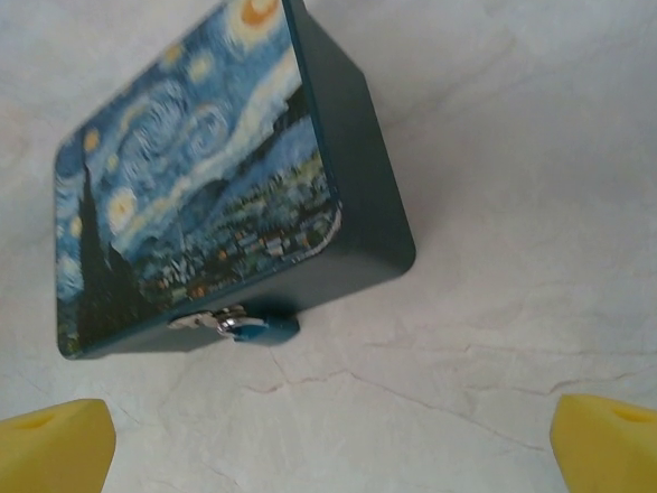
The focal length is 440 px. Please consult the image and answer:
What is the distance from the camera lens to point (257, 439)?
234 millimetres

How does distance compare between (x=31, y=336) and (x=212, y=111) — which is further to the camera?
(x=31, y=336)

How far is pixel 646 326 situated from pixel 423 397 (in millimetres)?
89

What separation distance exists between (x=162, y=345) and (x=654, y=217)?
227mm

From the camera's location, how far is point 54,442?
0.075 metres

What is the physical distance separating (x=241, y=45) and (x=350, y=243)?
0.325 ft

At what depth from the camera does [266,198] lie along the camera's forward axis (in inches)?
6.35

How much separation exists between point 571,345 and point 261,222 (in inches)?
4.96

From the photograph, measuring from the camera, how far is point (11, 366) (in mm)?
390

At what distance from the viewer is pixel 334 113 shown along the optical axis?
170 mm

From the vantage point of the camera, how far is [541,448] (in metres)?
0.165

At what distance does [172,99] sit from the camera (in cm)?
20.2

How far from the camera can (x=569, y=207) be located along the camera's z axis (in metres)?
0.176

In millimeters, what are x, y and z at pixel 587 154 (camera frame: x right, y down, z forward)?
(103, -37, 176)

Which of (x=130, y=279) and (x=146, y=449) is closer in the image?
(x=130, y=279)

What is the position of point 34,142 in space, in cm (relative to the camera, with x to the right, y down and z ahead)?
(-30.4, -10.7, 44.8)

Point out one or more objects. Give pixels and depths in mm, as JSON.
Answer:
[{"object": "padlock", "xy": [264, 327], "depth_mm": 213}]

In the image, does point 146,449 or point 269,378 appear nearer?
point 269,378
